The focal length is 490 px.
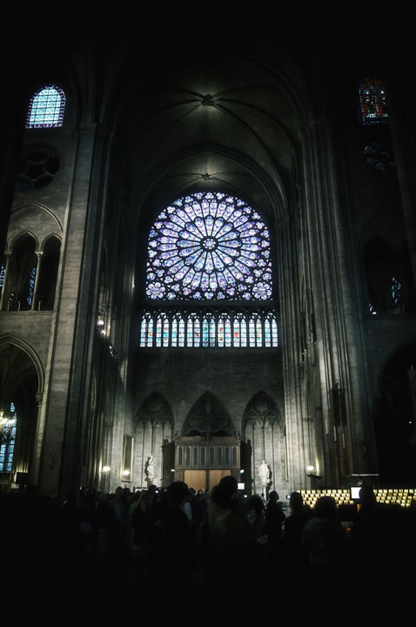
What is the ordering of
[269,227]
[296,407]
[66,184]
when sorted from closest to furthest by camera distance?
[66,184] → [296,407] → [269,227]

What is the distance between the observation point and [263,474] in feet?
85.4

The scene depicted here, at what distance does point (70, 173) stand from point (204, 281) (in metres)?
12.8

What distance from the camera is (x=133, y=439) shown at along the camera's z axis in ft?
92.8

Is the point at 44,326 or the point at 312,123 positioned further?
the point at 312,123

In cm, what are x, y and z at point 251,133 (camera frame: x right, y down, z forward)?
(254, -1040, 2831)

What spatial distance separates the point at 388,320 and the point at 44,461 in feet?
43.6

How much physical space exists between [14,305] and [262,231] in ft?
56.7

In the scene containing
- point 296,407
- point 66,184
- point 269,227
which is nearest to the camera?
point 66,184

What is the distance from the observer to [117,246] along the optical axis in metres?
26.0

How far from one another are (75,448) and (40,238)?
863 cm

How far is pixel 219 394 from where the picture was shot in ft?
93.0

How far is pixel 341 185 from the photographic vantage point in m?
20.2

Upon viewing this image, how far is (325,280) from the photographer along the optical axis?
1912cm

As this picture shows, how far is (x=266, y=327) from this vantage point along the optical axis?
2980cm

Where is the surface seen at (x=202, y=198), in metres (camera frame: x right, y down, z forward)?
(-0.39, -7.86, 33.59)

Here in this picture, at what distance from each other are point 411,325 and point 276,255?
45.5 ft

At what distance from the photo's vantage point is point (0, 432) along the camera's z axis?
71.5 feet

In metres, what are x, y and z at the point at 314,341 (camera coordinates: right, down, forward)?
(4.63, 1.23, 21.27)

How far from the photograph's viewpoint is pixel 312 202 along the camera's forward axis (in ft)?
68.4

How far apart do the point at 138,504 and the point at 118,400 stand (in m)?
16.8

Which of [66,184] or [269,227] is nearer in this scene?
[66,184]
